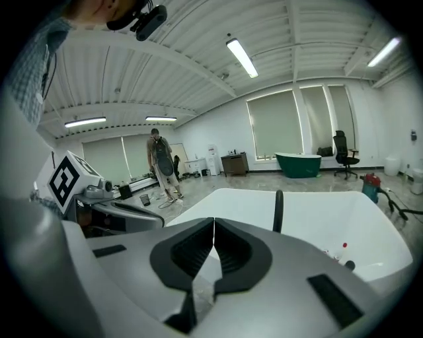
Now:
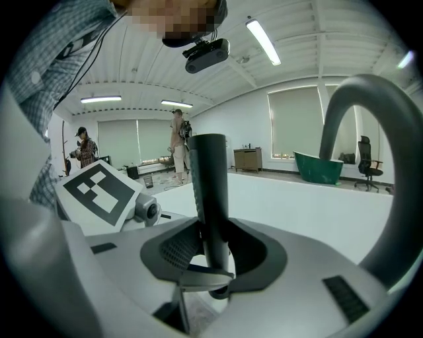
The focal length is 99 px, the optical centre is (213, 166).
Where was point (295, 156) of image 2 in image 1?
[277, 156]
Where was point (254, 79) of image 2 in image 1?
[233, 89]
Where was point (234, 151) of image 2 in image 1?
[222, 158]
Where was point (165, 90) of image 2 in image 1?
[148, 107]
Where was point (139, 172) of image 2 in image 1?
[131, 190]
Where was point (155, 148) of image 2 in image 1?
[143, 163]
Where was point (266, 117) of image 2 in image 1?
[247, 123]
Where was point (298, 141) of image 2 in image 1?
[278, 142]
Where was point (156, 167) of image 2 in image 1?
[147, 182]
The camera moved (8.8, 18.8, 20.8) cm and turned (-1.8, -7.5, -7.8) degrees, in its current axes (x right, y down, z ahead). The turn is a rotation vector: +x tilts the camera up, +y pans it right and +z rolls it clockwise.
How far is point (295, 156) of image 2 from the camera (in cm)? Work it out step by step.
Same point in image 1: (277, 156)
Lens distortion: too large to triangulate
Depth by eye ~ 199.3 cm
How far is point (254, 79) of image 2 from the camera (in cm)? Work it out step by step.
Same point in image 1: (233, 89)
Lens distortion: too large to triangulate
Depth by eye ~ 231.8 cm
